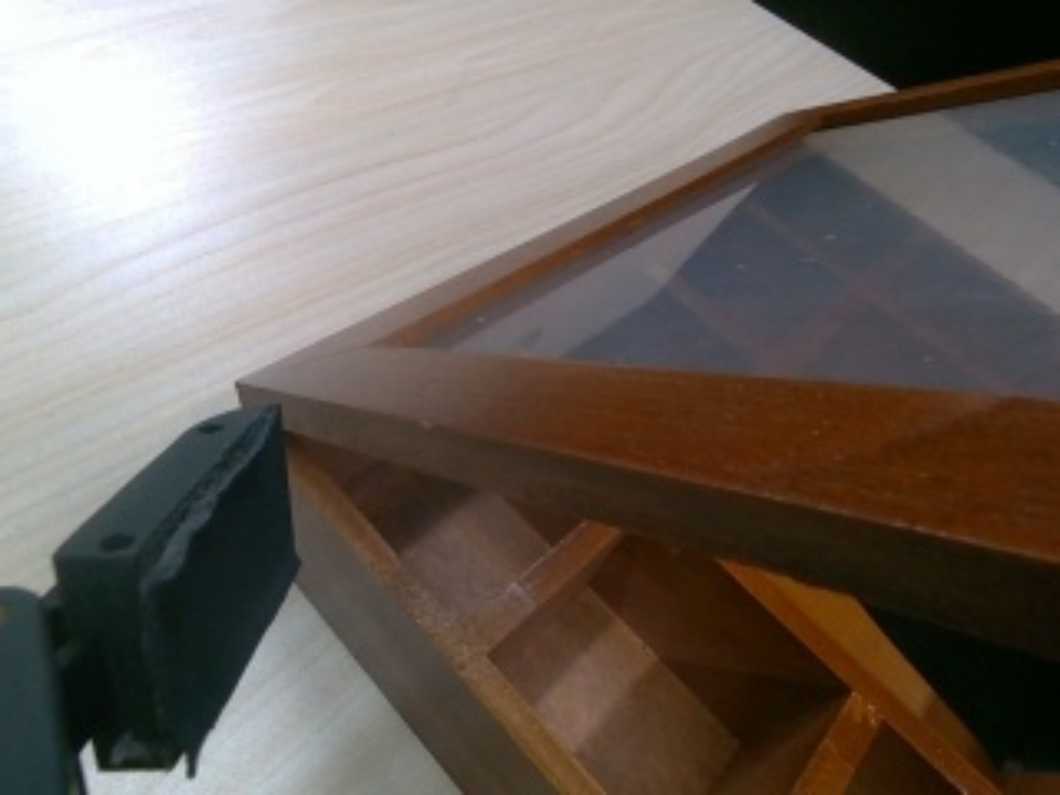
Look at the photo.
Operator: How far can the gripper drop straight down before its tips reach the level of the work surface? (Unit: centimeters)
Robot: I'd estimate 9.9 cm.
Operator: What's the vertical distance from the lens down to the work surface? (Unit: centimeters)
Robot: The camera is at 18.9 cm.
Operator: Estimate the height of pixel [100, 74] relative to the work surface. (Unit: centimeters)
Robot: It's 0.0 cm up.
